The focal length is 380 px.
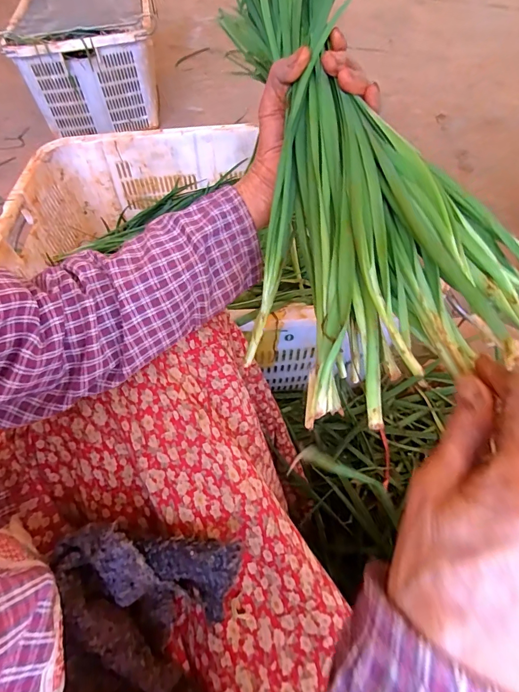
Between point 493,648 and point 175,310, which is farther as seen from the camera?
point 175,310

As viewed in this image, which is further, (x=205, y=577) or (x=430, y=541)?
(x=205, y=577)

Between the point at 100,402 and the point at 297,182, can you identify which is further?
the point at 100,402

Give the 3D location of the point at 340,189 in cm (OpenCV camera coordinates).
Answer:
(5.4, -11.0, 24.6)

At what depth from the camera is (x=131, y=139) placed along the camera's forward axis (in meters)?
0.70

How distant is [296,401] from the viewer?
74.8 cm

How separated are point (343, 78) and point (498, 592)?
292 mm

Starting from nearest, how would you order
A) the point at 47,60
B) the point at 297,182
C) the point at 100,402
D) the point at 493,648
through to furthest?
the point at 493,648 → the point at 297,182 → the point at 100,402 → the point at 47,60

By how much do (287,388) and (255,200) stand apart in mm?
473

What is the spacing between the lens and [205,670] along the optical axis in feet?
1.05

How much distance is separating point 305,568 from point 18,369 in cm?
26.5

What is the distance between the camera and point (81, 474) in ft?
1.14

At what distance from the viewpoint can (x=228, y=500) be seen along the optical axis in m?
0.33

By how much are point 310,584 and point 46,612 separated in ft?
0.64

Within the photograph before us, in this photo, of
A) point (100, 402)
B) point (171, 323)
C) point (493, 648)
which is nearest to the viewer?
point (493, 648)

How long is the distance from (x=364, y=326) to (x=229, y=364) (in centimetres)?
15.9

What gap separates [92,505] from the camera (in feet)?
1.14

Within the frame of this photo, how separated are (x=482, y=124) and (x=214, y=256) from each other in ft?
5.44

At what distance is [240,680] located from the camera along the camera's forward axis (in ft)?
1.03

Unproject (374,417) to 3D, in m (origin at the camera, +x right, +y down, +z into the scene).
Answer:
(0.064, 0.036, 0.236)

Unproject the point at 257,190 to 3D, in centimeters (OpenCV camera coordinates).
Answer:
(-0.3, -13.9, 30.8)

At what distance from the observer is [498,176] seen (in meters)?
1.41

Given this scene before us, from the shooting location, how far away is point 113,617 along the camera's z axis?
0.29m
